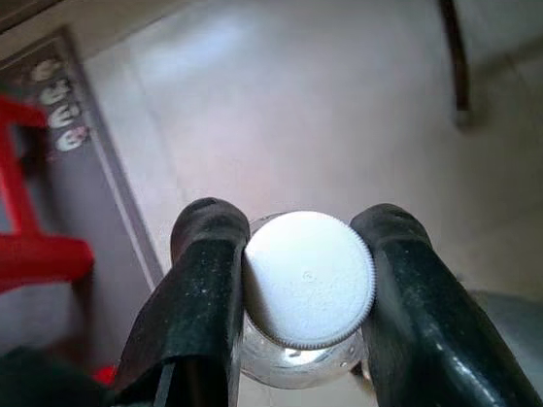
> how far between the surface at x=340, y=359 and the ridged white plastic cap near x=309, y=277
4.2 cm
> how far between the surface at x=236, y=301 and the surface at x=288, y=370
5.0 cm
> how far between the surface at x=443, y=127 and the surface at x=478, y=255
22.0 cm
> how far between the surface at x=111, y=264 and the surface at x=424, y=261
74.7 cm
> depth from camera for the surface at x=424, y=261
7.0 cm
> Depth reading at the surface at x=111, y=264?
73.5 cm
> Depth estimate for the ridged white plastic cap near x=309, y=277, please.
7.8 cm
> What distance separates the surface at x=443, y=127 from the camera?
65.5 cm
